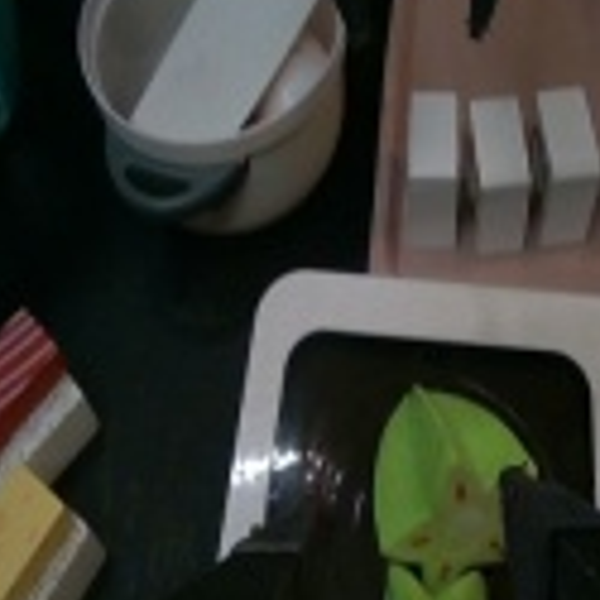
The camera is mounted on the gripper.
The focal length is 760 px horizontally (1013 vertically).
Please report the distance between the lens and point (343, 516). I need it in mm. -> 274 millimetres.
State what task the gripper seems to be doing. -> Picking up or placing a green leaf-like object
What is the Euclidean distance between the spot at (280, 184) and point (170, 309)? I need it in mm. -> 66 millimetres.
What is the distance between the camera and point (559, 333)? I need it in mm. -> 294 millimetres.
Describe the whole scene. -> A dark tabletop holds a pale round container with white items inside, a pinkish tray with three upright white blocks, and a white-rimmed item with a dark, shiny middle. Dark gripper fingers at the bottom are close to a bright green leaf-like object with small reddish spots. At the left edge are two pale blocks, one with a red striped top and one with a yellow top.
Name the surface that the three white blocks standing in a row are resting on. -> A pink tray or board
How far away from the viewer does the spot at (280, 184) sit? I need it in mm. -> 342 millimetres.
